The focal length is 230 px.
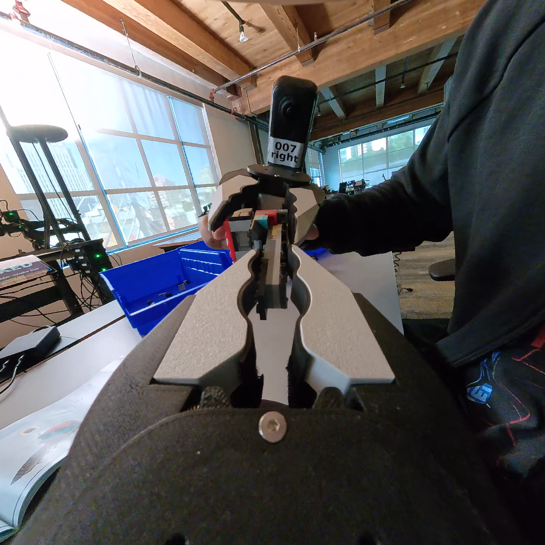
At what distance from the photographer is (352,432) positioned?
49mm

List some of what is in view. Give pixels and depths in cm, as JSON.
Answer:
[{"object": "blue bin", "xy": [165, 283], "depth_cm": 69.6}, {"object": "open instruction booklet", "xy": [35, 442], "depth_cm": 22.8}]

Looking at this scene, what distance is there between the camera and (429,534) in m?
0.037

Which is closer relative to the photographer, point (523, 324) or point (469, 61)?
point (523, 324)

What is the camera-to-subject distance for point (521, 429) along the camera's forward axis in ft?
0.624

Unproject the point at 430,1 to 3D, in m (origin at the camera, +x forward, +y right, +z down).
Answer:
(3.319, 2.293, -3.937)

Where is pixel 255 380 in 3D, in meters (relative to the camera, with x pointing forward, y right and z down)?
(0.268, -0.020, 0.127)

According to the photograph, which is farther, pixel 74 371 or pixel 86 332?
pixel 86 332

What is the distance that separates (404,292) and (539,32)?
74.95 inches

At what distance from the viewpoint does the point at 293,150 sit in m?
0.255

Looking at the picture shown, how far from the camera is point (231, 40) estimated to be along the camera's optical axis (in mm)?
3671

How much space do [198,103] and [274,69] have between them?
166.6 centimetres

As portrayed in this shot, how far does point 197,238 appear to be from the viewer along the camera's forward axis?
2620 millimetres

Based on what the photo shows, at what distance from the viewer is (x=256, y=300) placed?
0.119 metres

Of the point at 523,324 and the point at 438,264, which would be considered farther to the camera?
the point at 438,264

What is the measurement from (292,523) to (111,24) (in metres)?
4.234

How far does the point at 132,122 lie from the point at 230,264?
365.9 cm

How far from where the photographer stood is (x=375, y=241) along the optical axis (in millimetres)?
361
